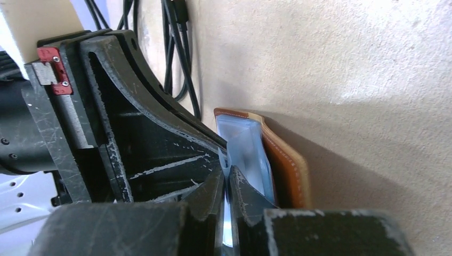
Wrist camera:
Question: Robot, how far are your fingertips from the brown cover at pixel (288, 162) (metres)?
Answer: 0.041 metres.

